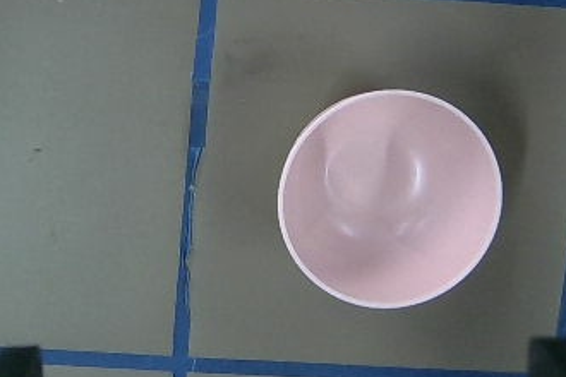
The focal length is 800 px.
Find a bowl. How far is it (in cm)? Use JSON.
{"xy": [391, 187], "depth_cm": 47.3}
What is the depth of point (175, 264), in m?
0.480
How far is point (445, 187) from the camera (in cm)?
45.6
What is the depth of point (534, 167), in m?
0.478
